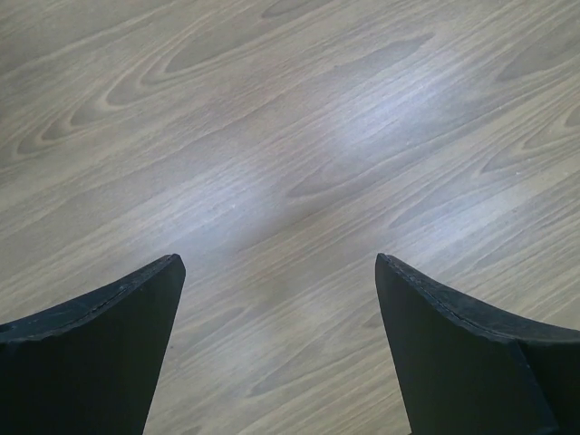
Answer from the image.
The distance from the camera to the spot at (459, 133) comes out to 31.6 centimeters.
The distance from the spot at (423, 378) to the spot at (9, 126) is 36.1 centimeters.
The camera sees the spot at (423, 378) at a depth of 9.7 centimeters.
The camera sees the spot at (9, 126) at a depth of 29.6 centimeters.
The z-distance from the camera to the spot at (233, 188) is 30.8 centimeters.
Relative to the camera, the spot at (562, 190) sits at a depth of 32.3 centimeters.
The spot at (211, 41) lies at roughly 30.2 centimeters from the camera.
